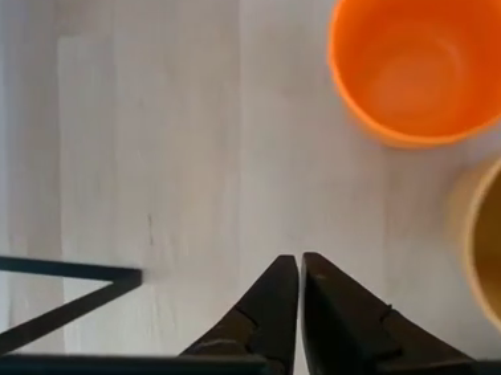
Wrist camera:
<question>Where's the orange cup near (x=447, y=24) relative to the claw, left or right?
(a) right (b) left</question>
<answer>a</answer>
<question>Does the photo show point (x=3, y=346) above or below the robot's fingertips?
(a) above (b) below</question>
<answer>b</answer>
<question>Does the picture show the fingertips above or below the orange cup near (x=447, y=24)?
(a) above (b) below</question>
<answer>b</answer>
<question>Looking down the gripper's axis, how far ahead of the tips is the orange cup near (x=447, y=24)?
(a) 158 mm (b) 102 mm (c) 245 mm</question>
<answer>a</answer>
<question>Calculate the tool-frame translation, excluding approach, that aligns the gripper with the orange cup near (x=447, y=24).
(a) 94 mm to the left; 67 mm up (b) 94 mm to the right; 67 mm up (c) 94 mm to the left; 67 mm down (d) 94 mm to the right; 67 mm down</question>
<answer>b</answer>
